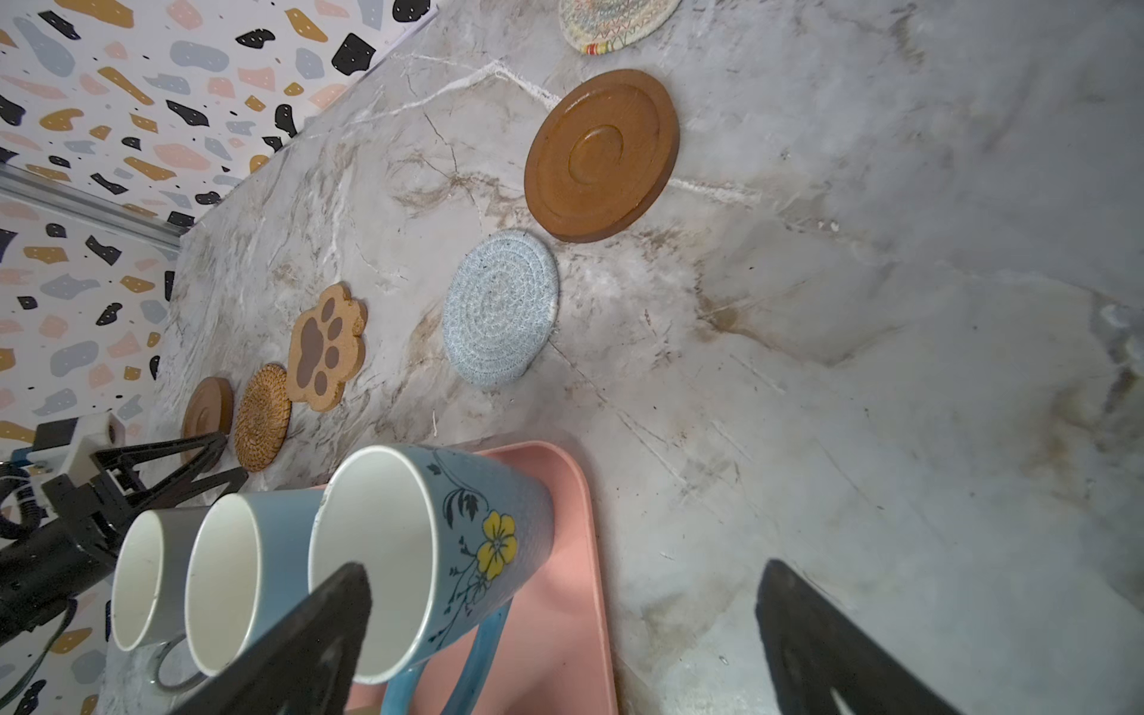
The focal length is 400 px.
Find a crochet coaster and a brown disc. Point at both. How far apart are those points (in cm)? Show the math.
Crochet coaster: pixel (502, 299), depth: about 28.4 cm
Brown disc: pixel (605, 145), depth: about 26.4 cm
Gap across the image: about 11.6 cm
Depth gap = 28.4 - 26.4 = 2.0 cm
Distance = sqrt(gap across the image^2 + depth gap^2) = sqrt(11.6^2 + 2.0^2) = 11.8 cm
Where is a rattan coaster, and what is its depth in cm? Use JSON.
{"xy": [264, 408], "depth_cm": 43.1}
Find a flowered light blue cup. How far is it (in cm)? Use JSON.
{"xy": [438, 517], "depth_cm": 14.7}
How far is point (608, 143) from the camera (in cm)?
26.3
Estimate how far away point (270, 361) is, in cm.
45.2
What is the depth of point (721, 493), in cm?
19.6
